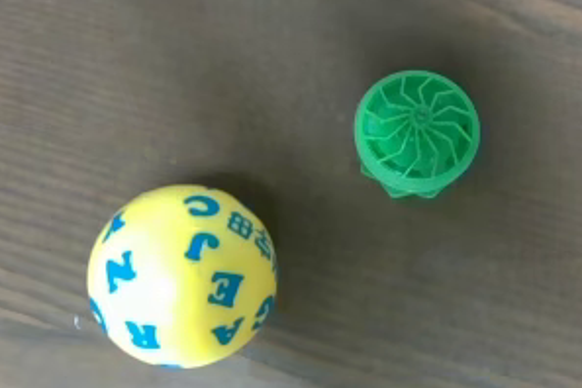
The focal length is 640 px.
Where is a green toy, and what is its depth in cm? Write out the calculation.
Pixel: (418, 136)
Endpoints: (355, 134), (479, 134)
Apparent size = 479 - 355 = 124 px
Physical size ~ 5.0 cm
Depth = focal length * physical size / apparent size = 640 * 5.0 / 124 = 25.8 cm
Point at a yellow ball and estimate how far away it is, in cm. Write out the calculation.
Pixel: (183, 257)
Endpoints: (89, 277), (275, 277)
Apparent size = 275 - 89 = 186 px
Physical size ~ 6.1 cm
Depth = focal length * physical size / apparent size = 640 * 6.1 / 186 = 21.0 cm
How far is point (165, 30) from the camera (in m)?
0.29
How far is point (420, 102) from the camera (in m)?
0.26
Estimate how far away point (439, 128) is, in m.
0.26
